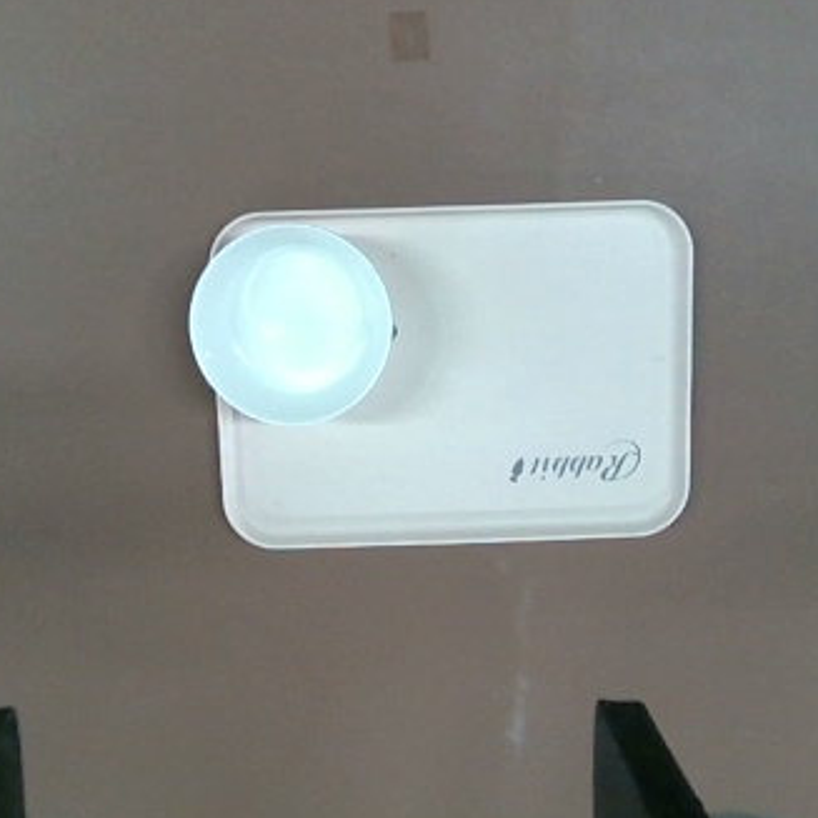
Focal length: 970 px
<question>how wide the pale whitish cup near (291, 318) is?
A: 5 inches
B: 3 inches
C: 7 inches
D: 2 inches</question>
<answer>A</answer>
